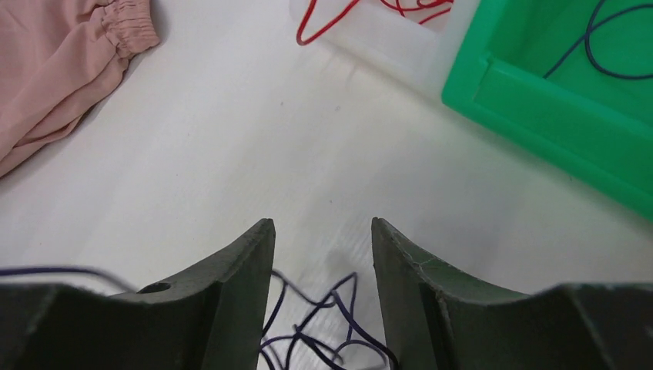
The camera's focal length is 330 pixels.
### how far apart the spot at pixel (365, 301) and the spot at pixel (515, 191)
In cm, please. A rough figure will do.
~10 cm

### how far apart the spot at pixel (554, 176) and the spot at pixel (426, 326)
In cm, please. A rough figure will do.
~14 cm

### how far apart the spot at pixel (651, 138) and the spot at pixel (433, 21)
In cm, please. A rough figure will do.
~13 cm

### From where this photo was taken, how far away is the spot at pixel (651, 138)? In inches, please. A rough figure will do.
That's 5 in.

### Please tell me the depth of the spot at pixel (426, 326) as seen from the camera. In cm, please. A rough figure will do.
7 cm or so.

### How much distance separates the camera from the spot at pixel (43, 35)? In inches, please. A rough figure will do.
12 in.

